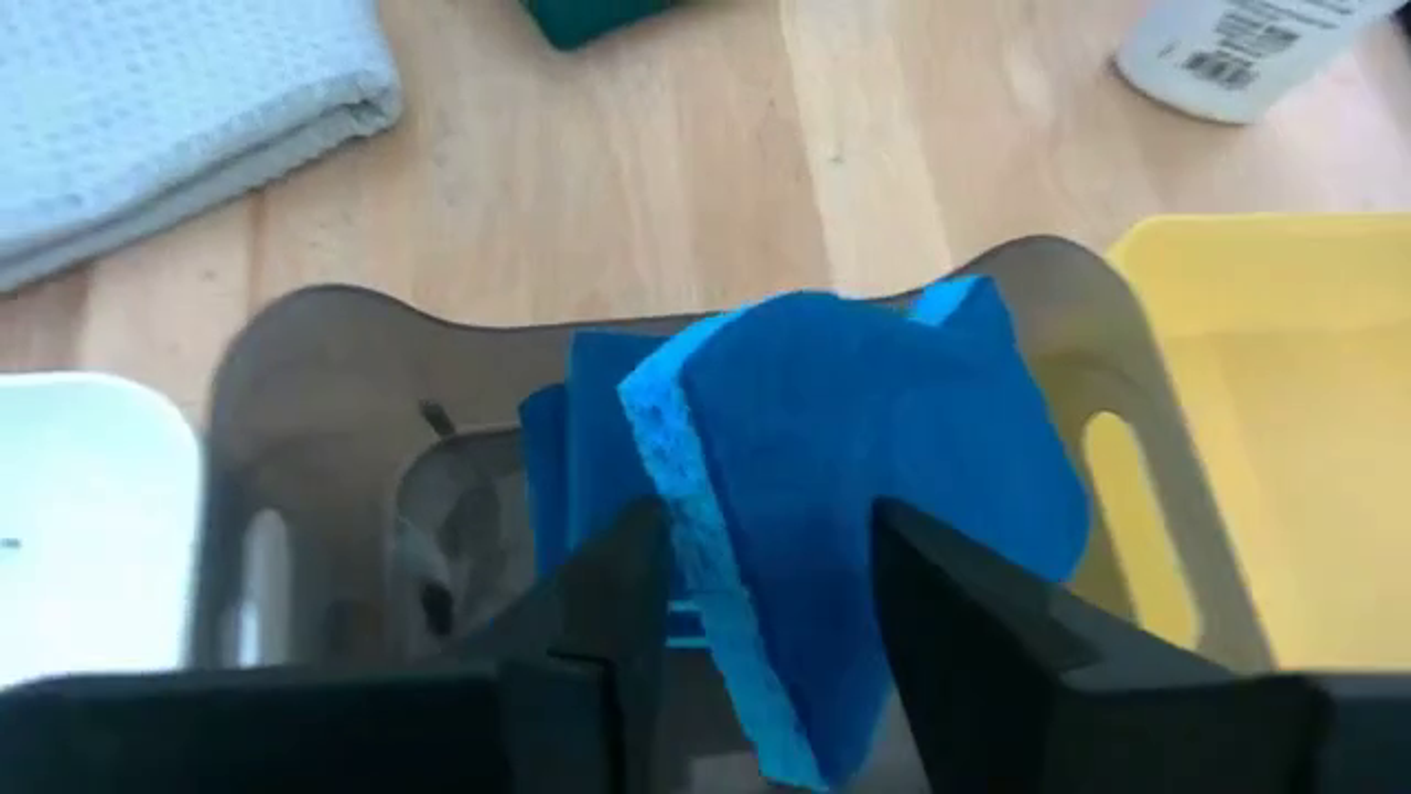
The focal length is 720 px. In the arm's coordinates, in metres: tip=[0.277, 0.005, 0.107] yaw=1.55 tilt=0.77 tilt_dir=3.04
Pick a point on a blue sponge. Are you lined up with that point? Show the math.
Blue sponge: pixel (849, 519)
Going straight down, the gripper lands at: (776, 525)
Gap right in the picture ≈ 0.011 m
Gap up in the picture ≈ 0.000 m
Picture right, in the arm's axes = (cos(yaw), sin(yaw)) = (cos(1.55), sin(1.55)) = (0.021, 1.000)
Picture up, in the arm's axes = (-sin(yaw), cos(yaw)) = (-1.000, 0.021)
Move = gap right × picture right + gap up × picture up = 0.011 × (0.021, 1.000) + 0.000 × (-1.000, 0.021) = (0.000, 0.011) m
New position = tip + move = (0.277, 0.005) + (0.000, 0.011) = (0.277, 0.016) m
Distance to move = √(0.000² + 0.011²) = 0.011 m
Lined up (within 0.02 m)? 0.011 < 0.02, so yes
